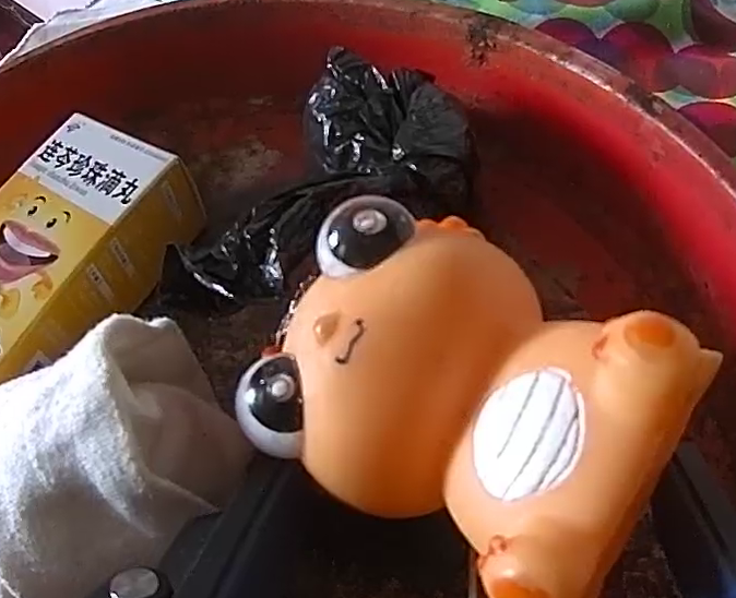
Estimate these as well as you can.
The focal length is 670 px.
[INFO] sensor-to-yellow medicine box at (51, 260) distance: 0.16 metres
[INFO] closer: the orange toy frog at (465, 380) or the point at (562, 129): the orange toy frog at (465, 380)
[INFO] depth reading for the point at (695, 524): 0.09 metres
[INFO] the crumpled black bag at (380, 140) depth from viewpoint: 0.16 metres
[INFO] the point at (602, 347) camera depth: 0.08 metres
[INFO] larger camera distance the point at (366, 552) or the point at (123, 545): the point at (366, 552)
